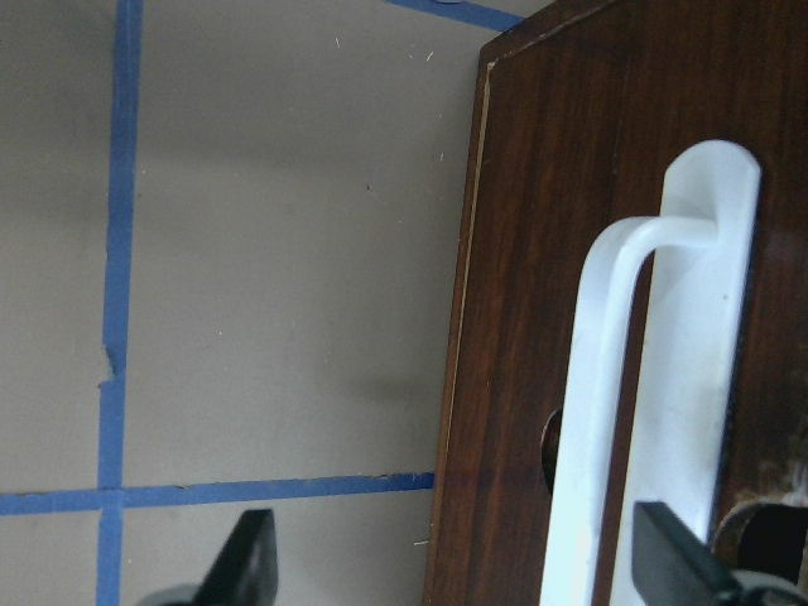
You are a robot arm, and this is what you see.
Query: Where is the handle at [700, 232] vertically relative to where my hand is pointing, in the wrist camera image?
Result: 3.1 inches up
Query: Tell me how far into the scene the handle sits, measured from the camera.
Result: 5.8 inches
